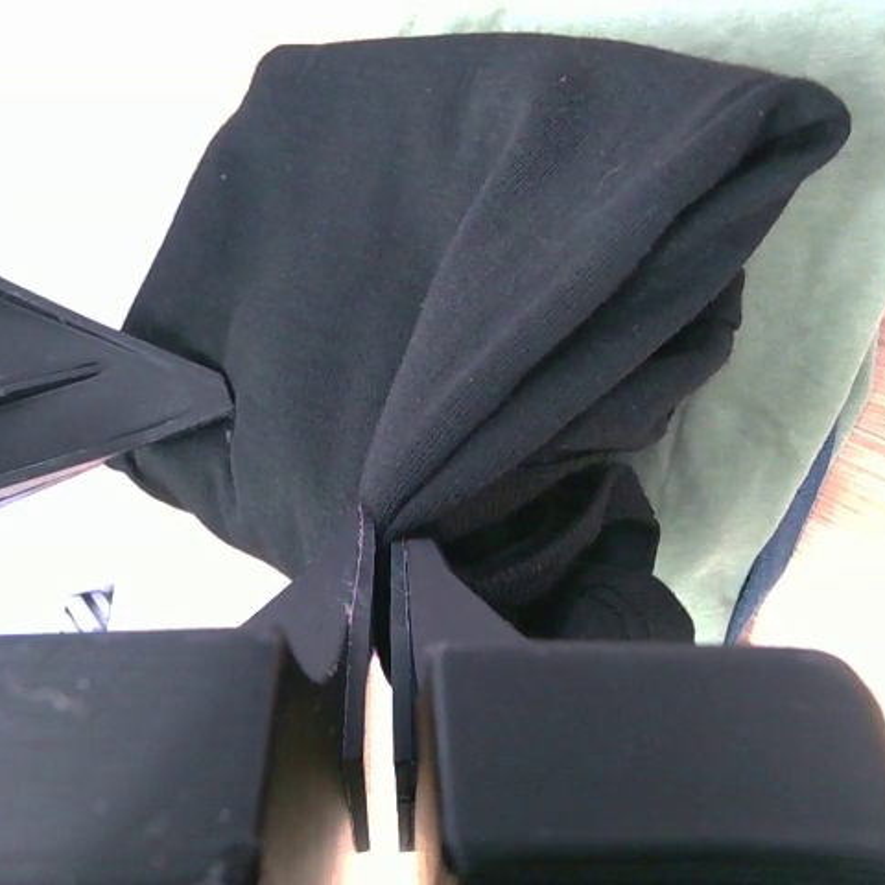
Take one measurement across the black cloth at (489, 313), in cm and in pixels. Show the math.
True size ≈ 14.5 cm
Edges: (168, 235), (716, 369)
Size in the image = √((716 - 168)² + (369 - 235)²) = 564 px
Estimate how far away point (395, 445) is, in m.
0.126
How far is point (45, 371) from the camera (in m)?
0.187
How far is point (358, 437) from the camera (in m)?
0.169
